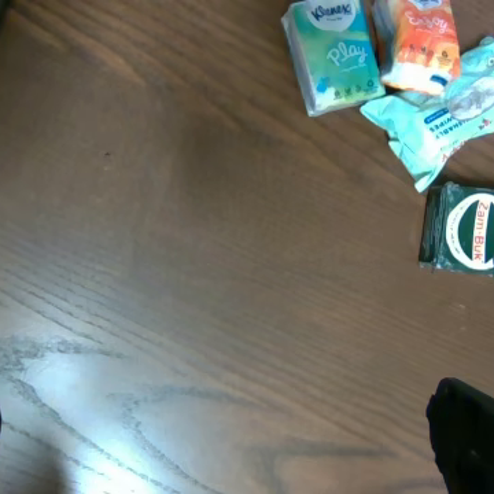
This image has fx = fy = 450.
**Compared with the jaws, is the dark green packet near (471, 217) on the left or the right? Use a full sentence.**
To bring the tool in line with the dark green packet near (471, 217), nudge it right.

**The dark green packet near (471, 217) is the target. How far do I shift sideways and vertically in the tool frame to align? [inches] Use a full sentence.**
To line the gripper up with the dark green packet near (471, 217) in its own frame, it should move 7.5 in to the right and 2.0 in down.

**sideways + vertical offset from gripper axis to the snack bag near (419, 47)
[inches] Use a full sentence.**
The alignment correction needed for the snack bag near (419, 47) in the gripper frame is 5.3 in to the right and 2.5 in up.

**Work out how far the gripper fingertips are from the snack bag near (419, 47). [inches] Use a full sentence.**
Measured at the fingertips, my distance to the snack bag near (419, 47) is 11.2 in.

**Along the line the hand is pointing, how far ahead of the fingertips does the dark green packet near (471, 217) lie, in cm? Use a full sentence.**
The gripper's remaining advance to be level with the dark green packet near (471, 217) is 22.9 cm.

